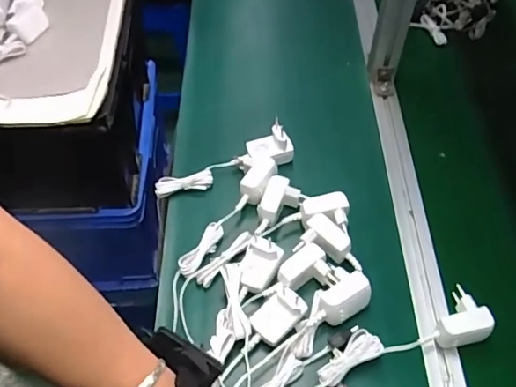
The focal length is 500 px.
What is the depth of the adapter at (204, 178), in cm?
66.2
